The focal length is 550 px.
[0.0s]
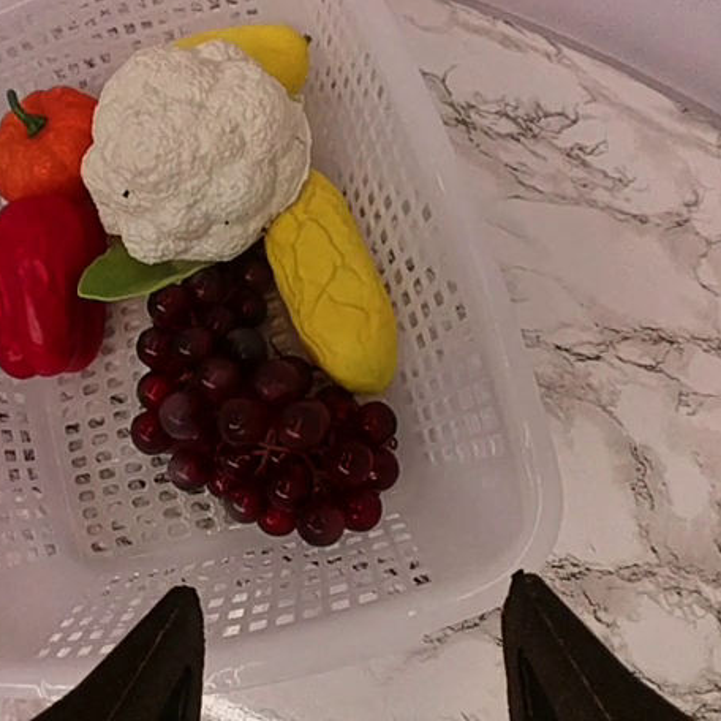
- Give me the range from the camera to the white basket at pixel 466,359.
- Around 20.3cm.
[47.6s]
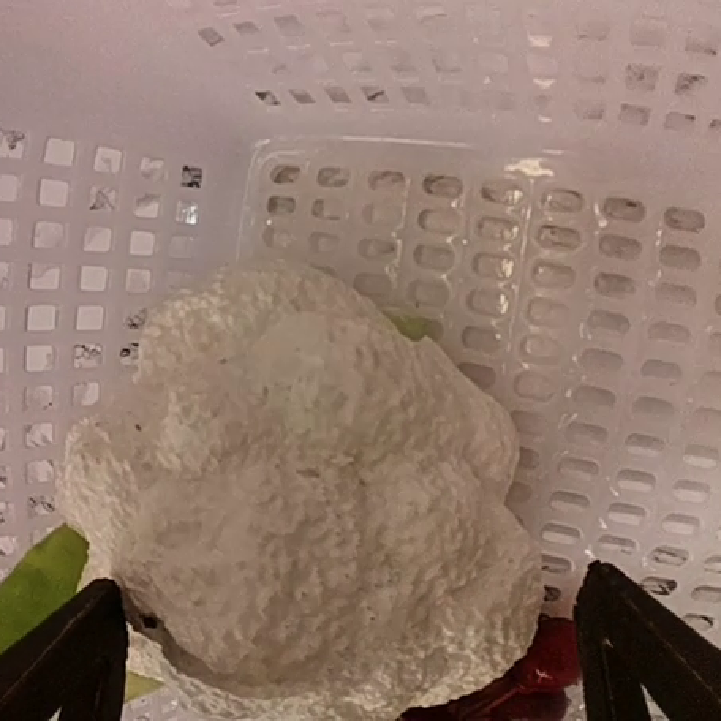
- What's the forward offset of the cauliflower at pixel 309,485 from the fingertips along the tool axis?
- Around 1.9cm.
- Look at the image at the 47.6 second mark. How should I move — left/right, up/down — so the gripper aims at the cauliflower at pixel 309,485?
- Left by 0.8cm and up by 1.7cm.
